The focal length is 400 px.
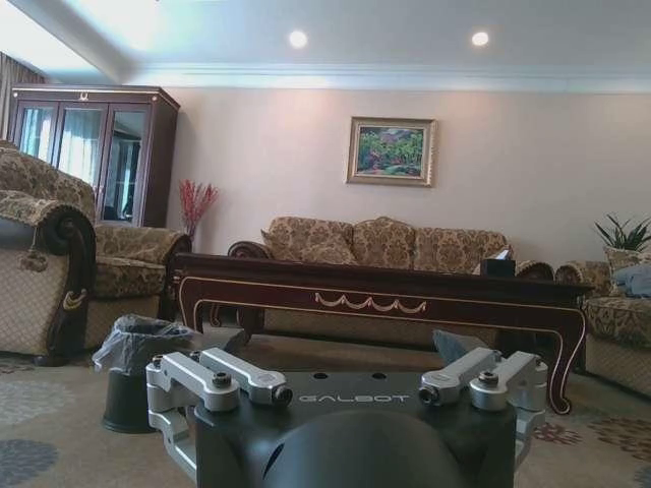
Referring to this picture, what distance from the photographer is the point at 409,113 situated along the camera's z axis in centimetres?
376.5

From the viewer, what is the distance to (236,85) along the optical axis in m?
4.02

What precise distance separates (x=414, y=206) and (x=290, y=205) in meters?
1.17

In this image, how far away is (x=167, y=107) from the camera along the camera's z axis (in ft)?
12.61

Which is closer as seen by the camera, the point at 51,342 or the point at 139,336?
the point at 139,336

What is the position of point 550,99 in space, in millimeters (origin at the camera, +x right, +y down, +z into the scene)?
(2103, -1350, 3601)

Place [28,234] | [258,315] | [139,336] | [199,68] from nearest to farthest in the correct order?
1. [139,336]
2. [28,234]
3. [258,315]
4. [199,68]

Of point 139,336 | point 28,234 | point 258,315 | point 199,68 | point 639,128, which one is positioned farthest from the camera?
point 199,68

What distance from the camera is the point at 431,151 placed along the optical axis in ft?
12.09

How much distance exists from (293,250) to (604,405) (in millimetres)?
2347

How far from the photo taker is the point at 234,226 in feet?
12.79

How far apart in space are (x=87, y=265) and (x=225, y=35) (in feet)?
8.80

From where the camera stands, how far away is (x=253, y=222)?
3.88 m

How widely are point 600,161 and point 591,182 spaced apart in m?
0.21

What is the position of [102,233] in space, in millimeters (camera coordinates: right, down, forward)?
(-1362, -83, 2465)

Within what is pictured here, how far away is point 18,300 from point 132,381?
0.92 meters

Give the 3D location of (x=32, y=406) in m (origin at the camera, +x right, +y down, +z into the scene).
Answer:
(-0.858, 0.475, 1.170)

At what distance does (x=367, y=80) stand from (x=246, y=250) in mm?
2160

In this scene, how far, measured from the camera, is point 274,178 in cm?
388.6

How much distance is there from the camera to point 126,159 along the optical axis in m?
3.72

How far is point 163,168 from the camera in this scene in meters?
3.87

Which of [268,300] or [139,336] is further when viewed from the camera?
[268,300]

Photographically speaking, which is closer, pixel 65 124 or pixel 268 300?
pixel 268 300
